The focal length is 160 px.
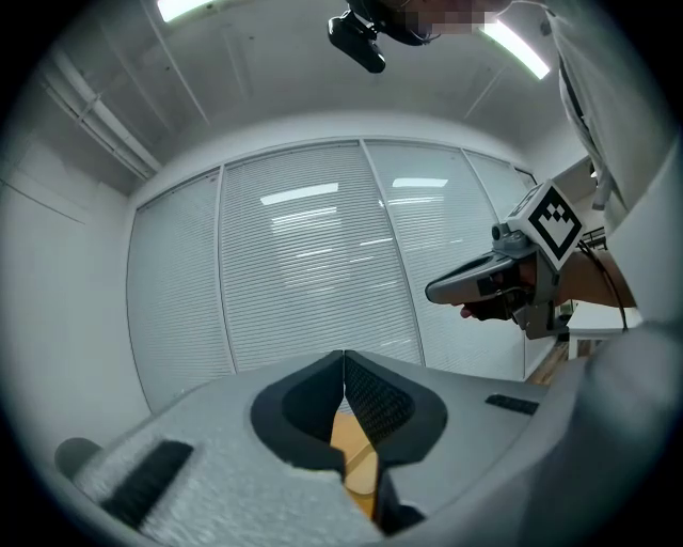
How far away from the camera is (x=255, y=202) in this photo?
91.9cm

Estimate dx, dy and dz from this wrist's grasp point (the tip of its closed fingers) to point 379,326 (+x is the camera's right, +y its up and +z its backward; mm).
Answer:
(198, -241, -751)

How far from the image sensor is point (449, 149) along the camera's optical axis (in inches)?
45.42

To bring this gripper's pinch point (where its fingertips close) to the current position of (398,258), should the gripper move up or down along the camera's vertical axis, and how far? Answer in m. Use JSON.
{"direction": "up", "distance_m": 0.146}

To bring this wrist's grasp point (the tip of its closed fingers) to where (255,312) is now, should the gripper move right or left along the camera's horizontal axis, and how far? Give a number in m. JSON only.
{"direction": "left", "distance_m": 0.488}

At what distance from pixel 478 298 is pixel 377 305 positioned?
29.79 inches

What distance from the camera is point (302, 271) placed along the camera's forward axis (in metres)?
0.875

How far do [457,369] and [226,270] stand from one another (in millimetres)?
1572

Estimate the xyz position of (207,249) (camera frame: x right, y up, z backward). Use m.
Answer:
(-0.848, 0.152, -0.835)

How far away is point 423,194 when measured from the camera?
3.336ft

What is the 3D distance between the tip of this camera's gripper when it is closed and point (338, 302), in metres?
0.763

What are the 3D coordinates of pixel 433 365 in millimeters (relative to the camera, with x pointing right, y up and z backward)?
(559, -565, -828)

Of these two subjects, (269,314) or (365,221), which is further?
(365,221)

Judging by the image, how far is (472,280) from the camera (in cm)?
14.0

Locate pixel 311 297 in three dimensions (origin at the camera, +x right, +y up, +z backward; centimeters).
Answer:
(-17.0, -13.0, -85.7)

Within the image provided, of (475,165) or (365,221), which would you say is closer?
(365,221)

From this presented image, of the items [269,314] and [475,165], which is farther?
[475,165]

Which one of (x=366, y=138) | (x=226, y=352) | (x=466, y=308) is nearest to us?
(x=466, y=308)

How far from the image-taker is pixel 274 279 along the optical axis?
855 millimetres

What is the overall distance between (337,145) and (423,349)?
60.12 inches

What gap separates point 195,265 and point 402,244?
1307mm

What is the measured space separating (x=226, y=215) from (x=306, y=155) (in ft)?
2.306

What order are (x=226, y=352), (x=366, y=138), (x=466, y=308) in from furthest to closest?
1. (x=366, y=138)
2. (x=226, y=352)
3. (x=466, y=308)

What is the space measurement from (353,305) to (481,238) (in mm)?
1119

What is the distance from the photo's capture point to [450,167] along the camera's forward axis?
3.633 ft

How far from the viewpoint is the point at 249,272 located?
846 mm

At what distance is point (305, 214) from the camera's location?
931 millimetres
